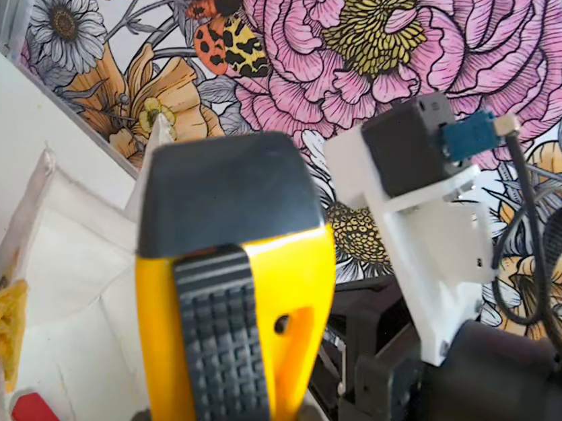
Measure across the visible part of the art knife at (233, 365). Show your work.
True span ≈ 2.8 cm
Edge pixels: (145, 365), (312, 365)
Span in the image = 312 − 145 = 167 px
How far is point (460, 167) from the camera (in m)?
0.178
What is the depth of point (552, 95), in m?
0.411
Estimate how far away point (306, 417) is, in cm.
7.7
